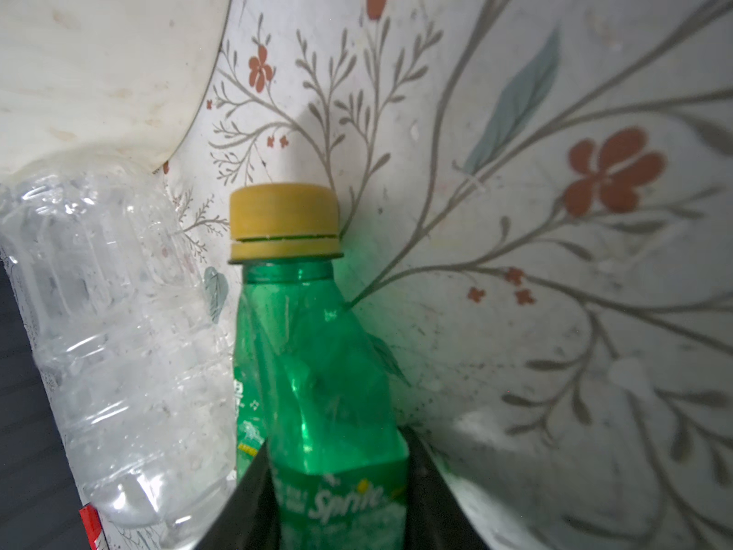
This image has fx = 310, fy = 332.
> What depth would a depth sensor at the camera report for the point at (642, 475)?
approximately 7.1 cm
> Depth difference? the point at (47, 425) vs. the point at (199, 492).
approximately 37.3 cm
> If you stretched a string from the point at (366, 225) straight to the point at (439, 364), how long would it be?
approximately 4.4 cm
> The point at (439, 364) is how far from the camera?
approximately 9.0 cm
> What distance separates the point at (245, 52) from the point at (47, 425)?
approximately 69.8 cm
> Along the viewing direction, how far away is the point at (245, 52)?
approximately 10.6 cm
